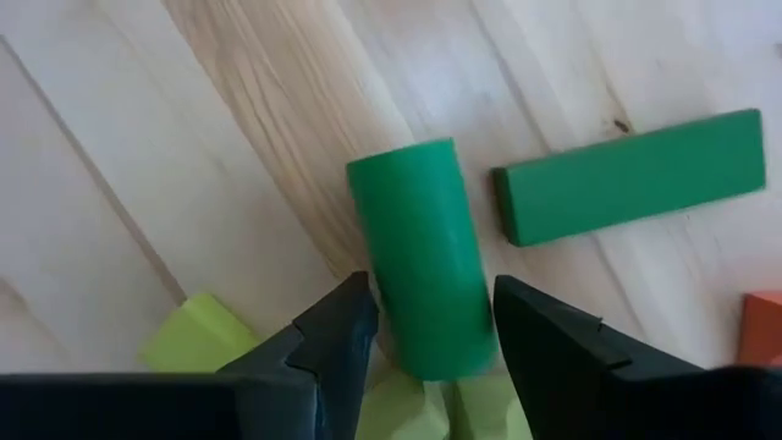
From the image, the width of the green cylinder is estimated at 0.027 m.
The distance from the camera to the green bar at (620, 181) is 0.109 m.
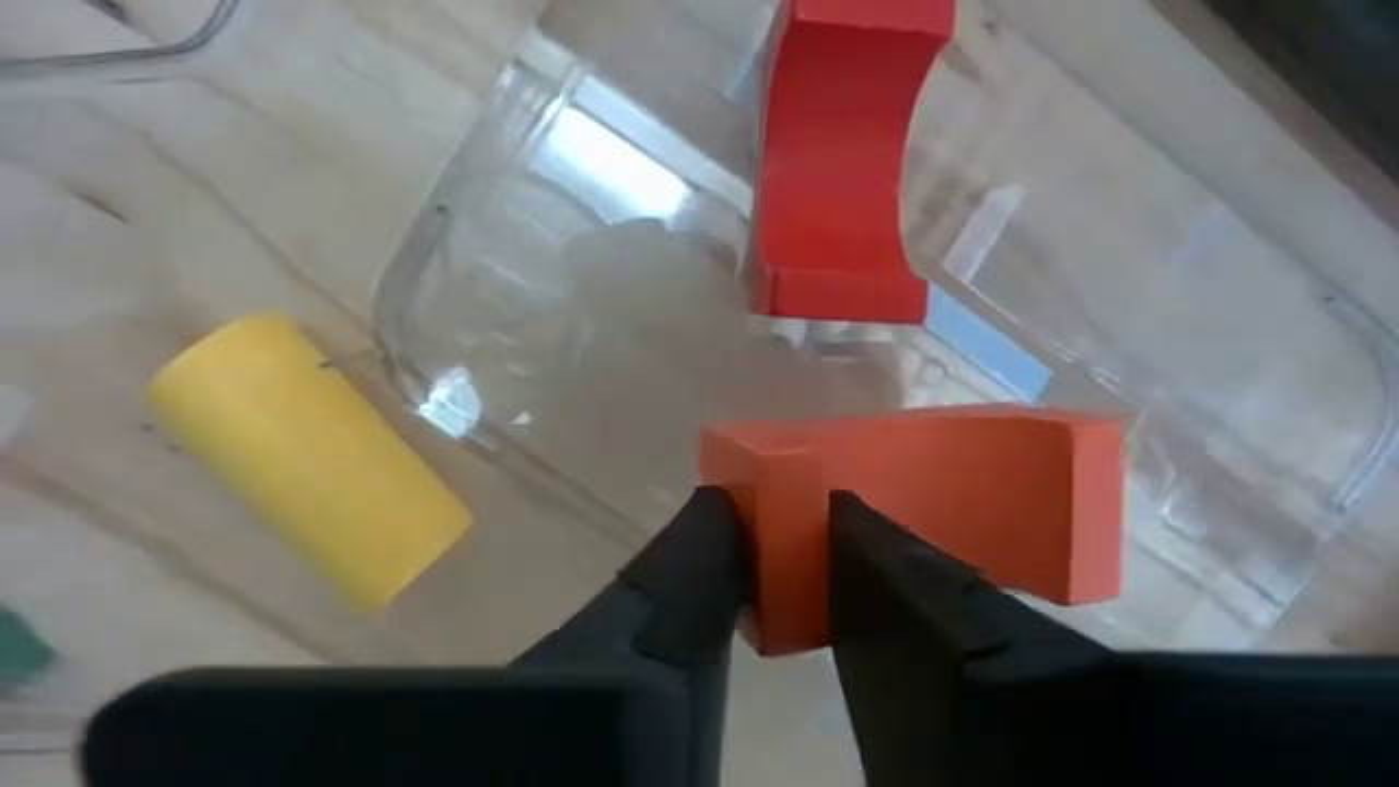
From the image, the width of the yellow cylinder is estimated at 0.028 m.
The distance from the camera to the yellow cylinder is 0.133 m.
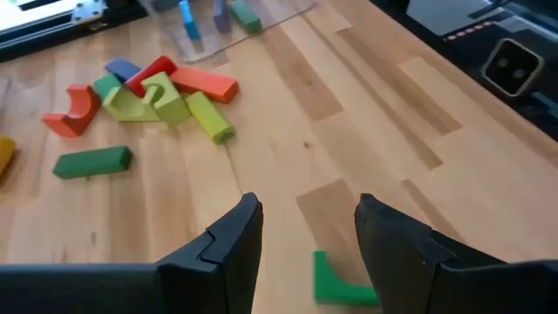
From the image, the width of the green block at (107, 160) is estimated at 0.027 m.
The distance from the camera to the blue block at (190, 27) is 0.411 m.
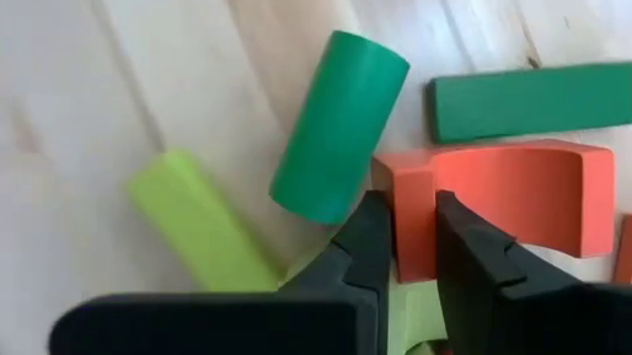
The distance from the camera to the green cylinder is 0.125 m.
